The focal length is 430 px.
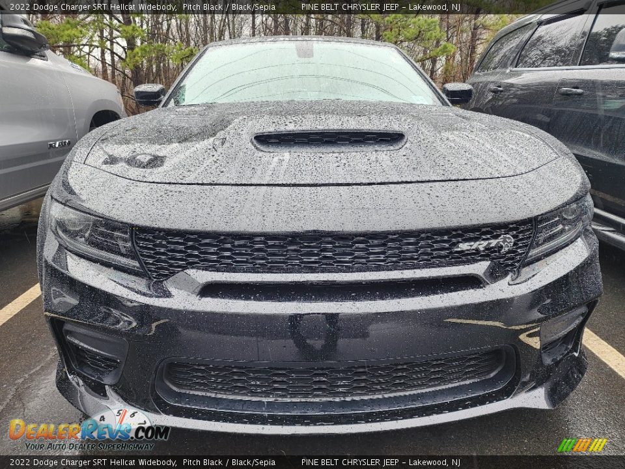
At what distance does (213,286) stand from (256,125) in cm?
66

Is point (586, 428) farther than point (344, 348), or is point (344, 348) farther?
point (586, 428)

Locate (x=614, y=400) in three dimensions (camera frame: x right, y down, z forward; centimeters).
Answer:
(122, 67, 173)

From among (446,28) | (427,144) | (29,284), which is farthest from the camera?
(446,28)

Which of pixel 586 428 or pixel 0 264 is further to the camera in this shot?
pixel 0 264

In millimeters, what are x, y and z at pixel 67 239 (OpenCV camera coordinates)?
(-727, 14, 1271)

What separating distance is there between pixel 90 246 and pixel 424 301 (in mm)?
951

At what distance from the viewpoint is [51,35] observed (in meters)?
7.77

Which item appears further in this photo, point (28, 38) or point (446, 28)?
point (446, 28)

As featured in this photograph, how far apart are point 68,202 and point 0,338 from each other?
1380 mm

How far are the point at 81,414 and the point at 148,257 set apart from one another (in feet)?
2.89

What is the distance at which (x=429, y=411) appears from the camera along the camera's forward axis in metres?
1.23

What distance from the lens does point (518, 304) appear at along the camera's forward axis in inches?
47.1

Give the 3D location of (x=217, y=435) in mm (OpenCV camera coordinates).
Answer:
(-341, 722, 1541)

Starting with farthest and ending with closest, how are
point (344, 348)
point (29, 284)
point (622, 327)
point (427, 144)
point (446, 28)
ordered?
1. point (446, 28)
2. point (29, 284)
3. point (622, 327)
4. point (427, 144)
5. point (344, 348)

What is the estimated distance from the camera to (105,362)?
127 cm

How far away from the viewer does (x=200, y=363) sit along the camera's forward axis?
1.17m

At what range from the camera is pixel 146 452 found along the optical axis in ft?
4.83

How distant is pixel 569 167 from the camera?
1.45 m

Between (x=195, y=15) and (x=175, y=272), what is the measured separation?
1402 centimetres

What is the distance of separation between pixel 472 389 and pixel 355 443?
484 millimetres

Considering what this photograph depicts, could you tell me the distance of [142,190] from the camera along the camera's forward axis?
1212 millimetres

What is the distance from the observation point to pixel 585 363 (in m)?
1.45
